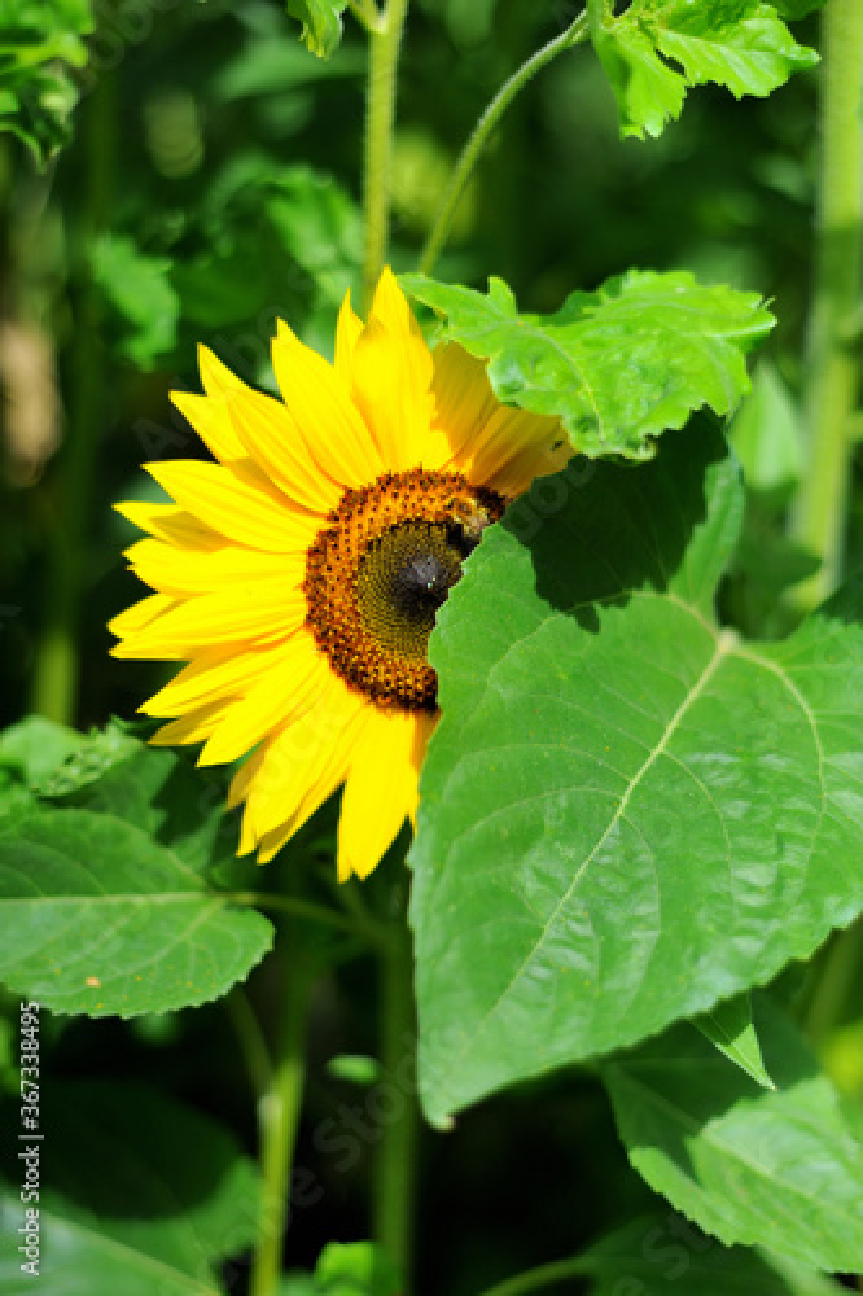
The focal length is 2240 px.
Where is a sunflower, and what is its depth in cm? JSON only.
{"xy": [325, 566], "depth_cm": 54.8}
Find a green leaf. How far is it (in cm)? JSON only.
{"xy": [594, 346], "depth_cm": 51.6}
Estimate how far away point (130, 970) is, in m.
0.541
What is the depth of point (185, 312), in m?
0.626
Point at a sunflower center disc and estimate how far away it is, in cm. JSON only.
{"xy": [392, 579], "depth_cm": 54.4}
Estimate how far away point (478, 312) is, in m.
0.512
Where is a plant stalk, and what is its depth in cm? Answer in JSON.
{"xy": [400, 1113], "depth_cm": 61.3}
